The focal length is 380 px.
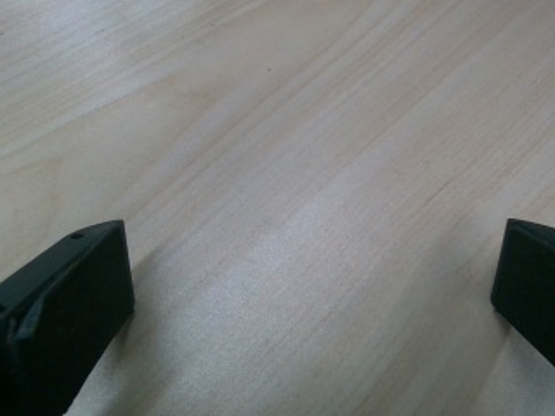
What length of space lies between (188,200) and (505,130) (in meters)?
0.127

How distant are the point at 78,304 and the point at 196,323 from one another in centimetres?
4.8

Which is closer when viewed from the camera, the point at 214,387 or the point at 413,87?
the point at 214,387

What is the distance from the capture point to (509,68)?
0.169 metres

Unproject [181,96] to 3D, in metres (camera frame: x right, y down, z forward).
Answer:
(-0.041, -0.047, 0.158)

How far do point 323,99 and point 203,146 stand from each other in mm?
54

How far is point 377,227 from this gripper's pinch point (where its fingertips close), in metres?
0.030

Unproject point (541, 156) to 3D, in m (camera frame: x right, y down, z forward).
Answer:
(0.101, -0.020, 0.144)

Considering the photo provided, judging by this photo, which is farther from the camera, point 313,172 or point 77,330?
point 313,172

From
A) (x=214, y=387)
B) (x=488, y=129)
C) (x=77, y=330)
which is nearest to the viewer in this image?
(x=77, y=330)

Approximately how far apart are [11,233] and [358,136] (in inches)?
5.12

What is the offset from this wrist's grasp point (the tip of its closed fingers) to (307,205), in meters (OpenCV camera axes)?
(0.002, -0.008, 0.020)

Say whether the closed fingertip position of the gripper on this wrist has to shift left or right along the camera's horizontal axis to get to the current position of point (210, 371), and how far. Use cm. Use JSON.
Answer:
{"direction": "left", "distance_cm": 2.8}

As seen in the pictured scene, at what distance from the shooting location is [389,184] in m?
0.138

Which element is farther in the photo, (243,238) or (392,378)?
(243,238)

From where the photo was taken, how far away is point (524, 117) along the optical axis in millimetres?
154

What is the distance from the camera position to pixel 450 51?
174mm

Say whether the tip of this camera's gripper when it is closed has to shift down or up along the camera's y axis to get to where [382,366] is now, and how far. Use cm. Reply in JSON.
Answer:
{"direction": "down", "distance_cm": 3.8}

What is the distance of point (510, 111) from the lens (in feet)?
0.510

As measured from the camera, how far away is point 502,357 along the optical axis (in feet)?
0.358

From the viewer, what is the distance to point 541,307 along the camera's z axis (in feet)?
0.257

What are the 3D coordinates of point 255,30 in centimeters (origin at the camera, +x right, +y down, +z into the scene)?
(-1.0, -8.5, 17.9)

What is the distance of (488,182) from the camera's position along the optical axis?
0.454 ft

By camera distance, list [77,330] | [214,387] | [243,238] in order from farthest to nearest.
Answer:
1. [243,238]
2. [214,387]
3. [77,330]

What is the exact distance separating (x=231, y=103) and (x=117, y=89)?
50 mm

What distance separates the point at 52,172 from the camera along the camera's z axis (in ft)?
0.457

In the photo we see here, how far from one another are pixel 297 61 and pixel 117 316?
0.131m
